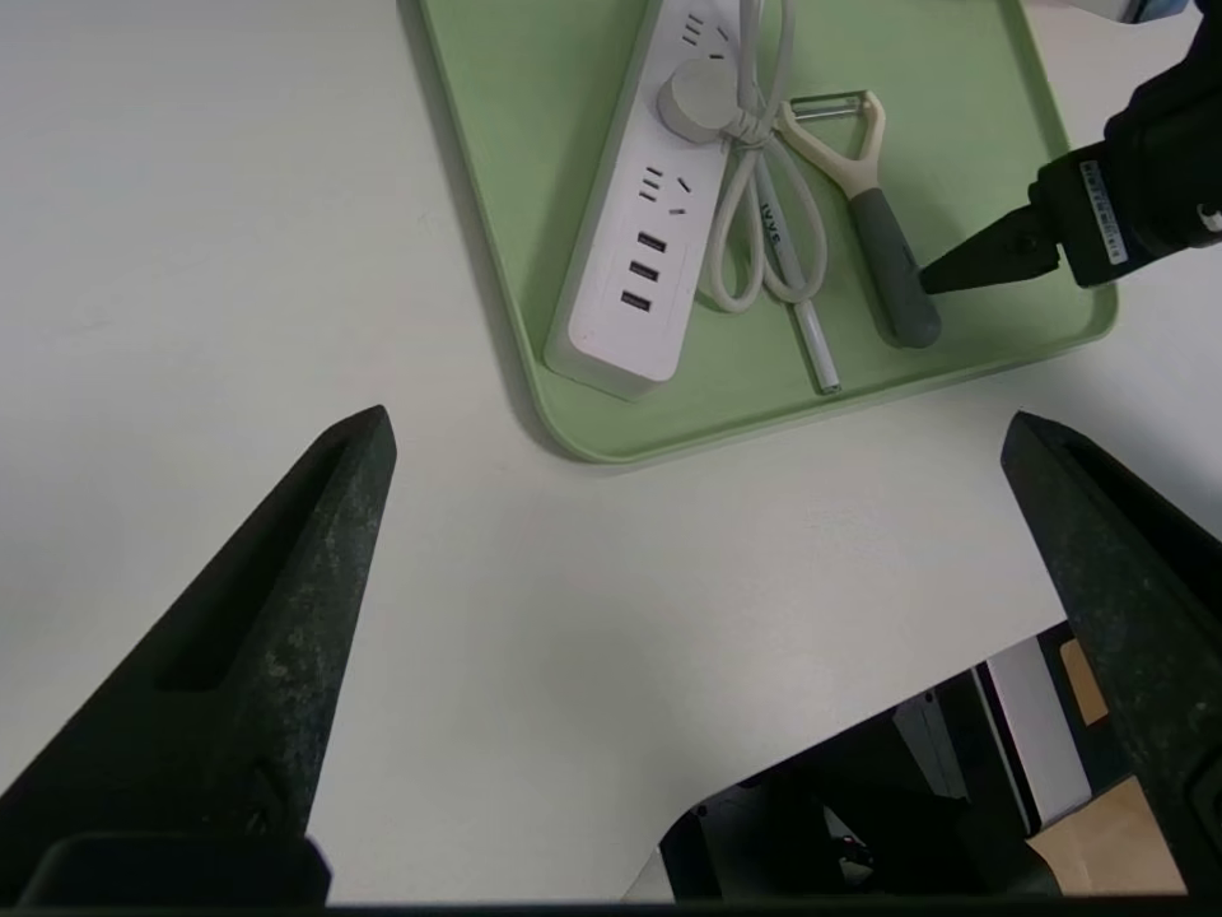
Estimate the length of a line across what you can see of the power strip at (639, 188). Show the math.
Real span ≈ 5.2 cm
Opposite edges: (597, 176), (713, 209)
Apparent span = √((713 - 597)² + (209 - 176)²) = 121 px
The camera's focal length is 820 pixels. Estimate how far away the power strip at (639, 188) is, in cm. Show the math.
Distance = focal length · real span / apparent span = 820 · 5.2 / 121 = 35.2 cm
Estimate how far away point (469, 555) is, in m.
0.317
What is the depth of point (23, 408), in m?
0.267
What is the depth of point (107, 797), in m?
0.062
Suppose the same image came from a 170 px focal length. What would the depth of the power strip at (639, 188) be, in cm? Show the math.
Distance = focal length · real span / apparent span = 170 · 5.2 / 121 = 7.3 cm
